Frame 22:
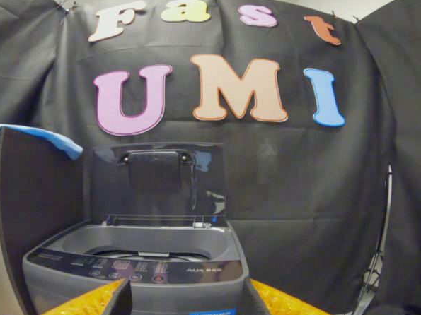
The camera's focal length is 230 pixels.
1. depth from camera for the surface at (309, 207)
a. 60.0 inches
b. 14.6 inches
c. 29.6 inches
c
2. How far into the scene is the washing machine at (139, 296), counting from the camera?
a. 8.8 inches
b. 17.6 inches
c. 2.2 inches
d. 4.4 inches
a
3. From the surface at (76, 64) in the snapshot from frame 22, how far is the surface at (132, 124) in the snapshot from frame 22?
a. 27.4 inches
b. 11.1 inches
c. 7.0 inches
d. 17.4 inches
d
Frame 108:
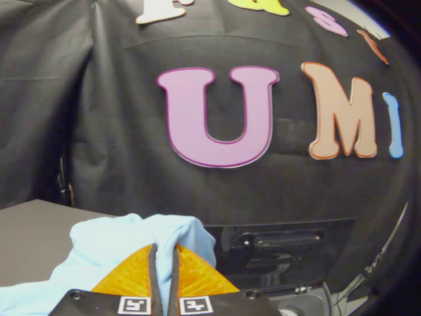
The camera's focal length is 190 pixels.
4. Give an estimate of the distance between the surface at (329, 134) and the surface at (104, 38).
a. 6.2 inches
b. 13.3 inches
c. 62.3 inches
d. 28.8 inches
d
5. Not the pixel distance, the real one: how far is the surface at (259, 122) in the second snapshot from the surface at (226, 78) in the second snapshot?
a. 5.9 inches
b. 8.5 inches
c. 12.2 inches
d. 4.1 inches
a
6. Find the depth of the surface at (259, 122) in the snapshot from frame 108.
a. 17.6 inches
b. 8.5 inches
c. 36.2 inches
a
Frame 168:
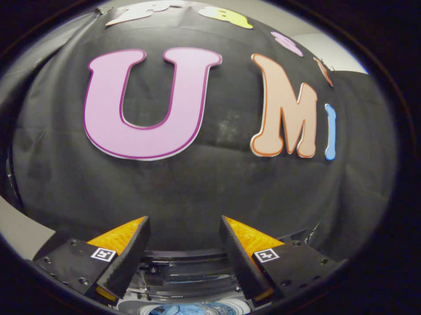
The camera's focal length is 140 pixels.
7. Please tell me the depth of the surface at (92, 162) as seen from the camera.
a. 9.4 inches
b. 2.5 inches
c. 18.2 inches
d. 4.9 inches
a
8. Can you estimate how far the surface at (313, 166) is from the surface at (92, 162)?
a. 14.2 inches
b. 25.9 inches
b
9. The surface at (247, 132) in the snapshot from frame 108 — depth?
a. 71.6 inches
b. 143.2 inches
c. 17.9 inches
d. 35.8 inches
c
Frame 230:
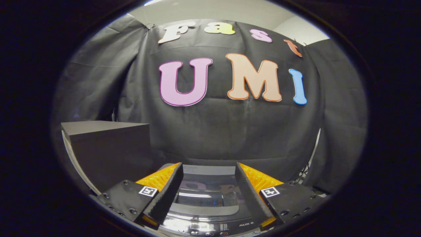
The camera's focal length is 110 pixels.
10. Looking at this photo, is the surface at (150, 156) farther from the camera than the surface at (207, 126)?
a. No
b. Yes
a
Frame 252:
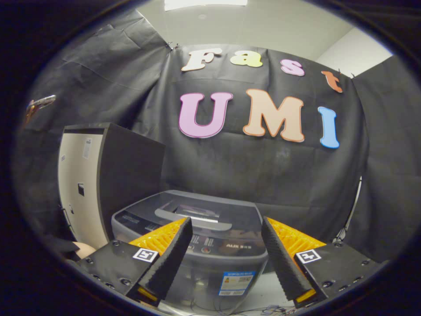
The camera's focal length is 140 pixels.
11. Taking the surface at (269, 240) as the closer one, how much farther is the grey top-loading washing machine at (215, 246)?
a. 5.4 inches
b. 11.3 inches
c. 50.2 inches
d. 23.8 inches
a
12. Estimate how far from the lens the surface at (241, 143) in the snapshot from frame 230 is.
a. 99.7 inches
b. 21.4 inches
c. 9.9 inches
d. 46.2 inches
b
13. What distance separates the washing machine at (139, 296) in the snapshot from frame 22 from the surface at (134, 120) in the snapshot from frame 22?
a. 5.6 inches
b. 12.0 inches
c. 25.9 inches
c
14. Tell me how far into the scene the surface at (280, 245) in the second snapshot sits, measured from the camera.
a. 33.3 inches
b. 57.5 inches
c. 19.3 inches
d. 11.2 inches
d
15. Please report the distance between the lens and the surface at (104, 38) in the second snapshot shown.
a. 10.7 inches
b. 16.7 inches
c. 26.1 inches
b
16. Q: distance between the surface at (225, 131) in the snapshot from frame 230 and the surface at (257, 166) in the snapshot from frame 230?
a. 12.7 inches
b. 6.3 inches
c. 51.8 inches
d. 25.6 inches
a
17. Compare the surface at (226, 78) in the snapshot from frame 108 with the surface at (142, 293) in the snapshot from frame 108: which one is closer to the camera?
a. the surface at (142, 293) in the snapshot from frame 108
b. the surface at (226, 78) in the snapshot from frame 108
a
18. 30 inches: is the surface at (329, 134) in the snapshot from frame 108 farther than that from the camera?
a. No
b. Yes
a
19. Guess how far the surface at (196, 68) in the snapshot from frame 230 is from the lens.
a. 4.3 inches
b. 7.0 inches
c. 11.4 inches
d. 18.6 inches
d
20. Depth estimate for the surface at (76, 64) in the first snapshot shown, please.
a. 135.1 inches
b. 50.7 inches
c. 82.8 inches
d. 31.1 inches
d
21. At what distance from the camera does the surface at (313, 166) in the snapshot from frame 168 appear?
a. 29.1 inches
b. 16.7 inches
b
